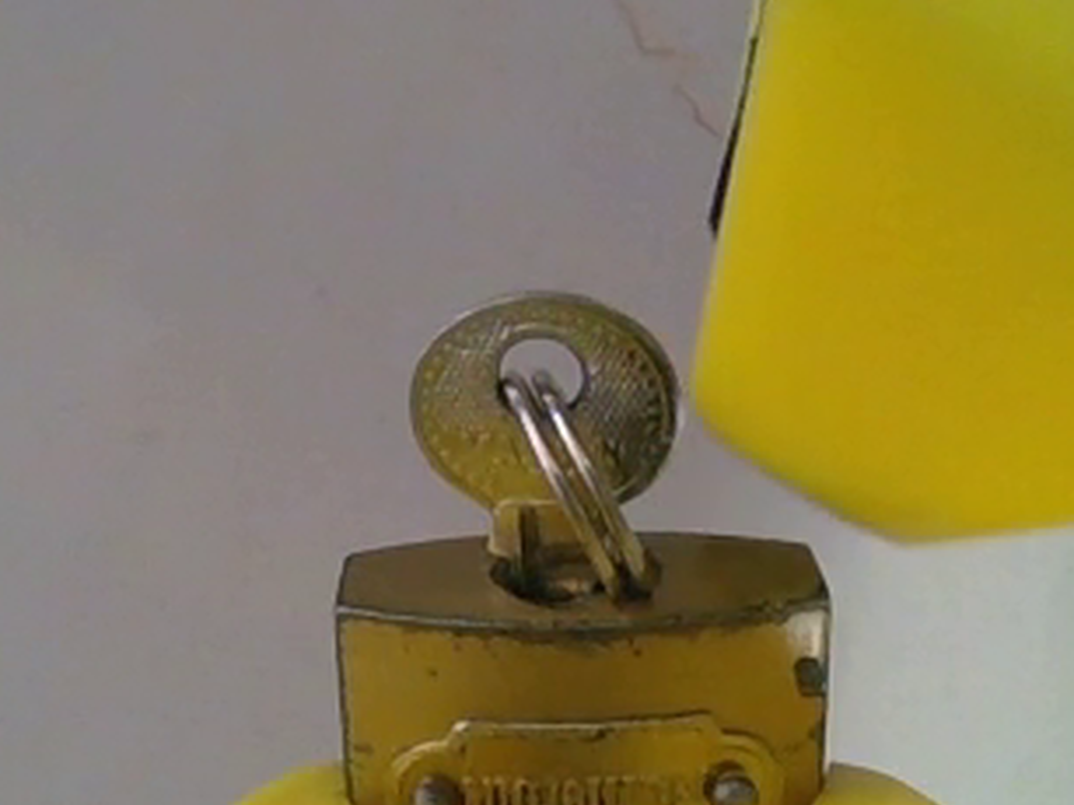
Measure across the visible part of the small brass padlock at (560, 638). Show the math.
True size ≈ 2.9 cm
Edge pixels: (337, 638), (827, 638)
Size in pixels = 827 - 337 = 490 px
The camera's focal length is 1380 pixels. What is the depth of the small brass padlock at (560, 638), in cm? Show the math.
Depth = focal length * true size / size in pixels = 1380 * 2.9 / 490 = 8.2 cm
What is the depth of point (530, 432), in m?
0.08
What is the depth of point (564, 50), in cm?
31.9
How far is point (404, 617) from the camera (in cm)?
8.0
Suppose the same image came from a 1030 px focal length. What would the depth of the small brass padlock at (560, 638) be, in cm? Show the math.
Depth = focal length * true size / size in pixels = 1030 * 2.9 / 490 = 6.1 cm
